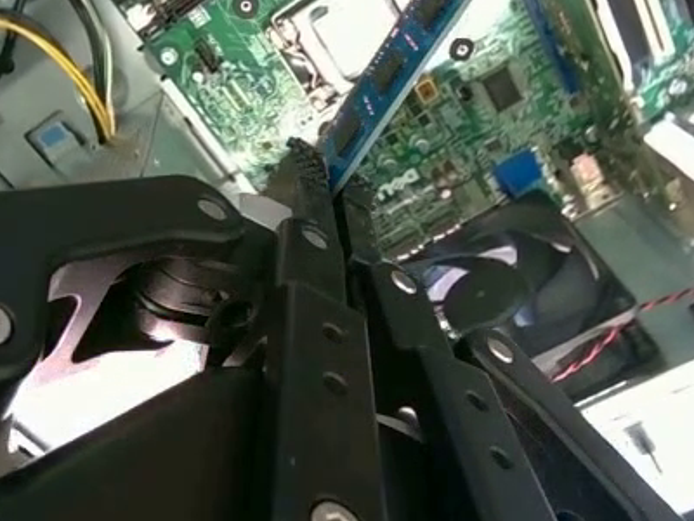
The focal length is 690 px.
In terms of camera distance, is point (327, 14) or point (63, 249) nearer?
point (63, 249)

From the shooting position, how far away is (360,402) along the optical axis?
0.274ft

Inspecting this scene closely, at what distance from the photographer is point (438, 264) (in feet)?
1.085

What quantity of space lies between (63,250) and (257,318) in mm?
30

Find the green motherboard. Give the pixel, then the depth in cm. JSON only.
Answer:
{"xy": [545, 91], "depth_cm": 35.5}

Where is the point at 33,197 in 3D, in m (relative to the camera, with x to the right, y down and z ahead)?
(-0.043, -0.009, 0.090)

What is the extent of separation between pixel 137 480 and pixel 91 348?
40 mm

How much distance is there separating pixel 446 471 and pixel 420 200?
0.301 meters

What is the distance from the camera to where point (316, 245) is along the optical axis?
122mm

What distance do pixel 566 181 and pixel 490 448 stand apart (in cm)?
29.8

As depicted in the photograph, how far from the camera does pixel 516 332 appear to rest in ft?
0.915

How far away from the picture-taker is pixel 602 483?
0.325ft

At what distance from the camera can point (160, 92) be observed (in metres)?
0.333

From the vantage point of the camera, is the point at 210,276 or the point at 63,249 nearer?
the point at 63,249

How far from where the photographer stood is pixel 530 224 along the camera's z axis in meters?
0.313

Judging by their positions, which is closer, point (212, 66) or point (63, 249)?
point (63, 249)

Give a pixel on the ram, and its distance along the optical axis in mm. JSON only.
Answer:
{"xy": [432, 4], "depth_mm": 156}

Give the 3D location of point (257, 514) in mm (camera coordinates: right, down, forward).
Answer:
(-9, 24, 65)

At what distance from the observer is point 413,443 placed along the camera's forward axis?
0.093 metres
